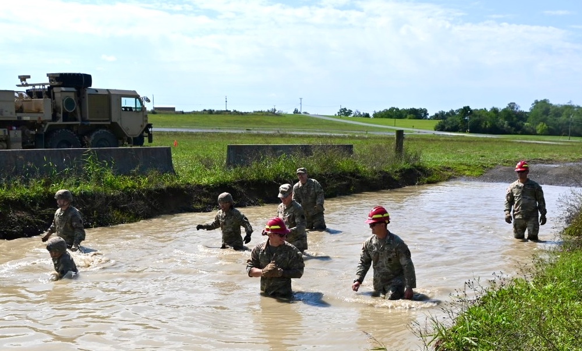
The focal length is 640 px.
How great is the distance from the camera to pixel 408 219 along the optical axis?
15.8m

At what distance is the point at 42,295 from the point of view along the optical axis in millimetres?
8641

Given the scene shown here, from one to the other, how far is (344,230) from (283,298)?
230 inches

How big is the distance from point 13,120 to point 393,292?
705 inches

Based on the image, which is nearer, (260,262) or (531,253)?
(260,262)

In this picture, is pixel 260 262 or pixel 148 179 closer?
pixel 260 262

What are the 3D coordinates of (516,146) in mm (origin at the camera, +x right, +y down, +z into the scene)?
(16425, -2098, 46531)

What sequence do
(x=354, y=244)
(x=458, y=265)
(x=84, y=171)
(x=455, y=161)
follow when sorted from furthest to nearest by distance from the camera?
(x=455, y=161) > (x=84, y=171) > (x=354, y=244) > (x=458, y=265)

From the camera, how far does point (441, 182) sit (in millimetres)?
25234

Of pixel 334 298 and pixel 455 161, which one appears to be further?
pixel 455 161

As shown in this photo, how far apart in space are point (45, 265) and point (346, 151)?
1377 cm

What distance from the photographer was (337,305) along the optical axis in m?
8.40

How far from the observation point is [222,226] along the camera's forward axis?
11539 millimetres

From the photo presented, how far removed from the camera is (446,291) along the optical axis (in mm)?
9008

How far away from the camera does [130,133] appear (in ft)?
85.7

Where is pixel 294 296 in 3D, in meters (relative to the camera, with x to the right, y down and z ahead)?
(0.05, 1.66, 8.77)

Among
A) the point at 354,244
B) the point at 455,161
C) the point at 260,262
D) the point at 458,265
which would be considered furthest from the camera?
the point at 455,161

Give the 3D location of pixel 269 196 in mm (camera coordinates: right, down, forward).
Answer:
(-627, 610, 18359)

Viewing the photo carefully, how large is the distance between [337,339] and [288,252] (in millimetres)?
1816

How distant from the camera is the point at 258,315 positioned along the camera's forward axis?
25.7 feet

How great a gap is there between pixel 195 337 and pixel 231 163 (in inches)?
474

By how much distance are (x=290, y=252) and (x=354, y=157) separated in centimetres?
1465

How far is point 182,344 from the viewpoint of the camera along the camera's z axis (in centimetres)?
678
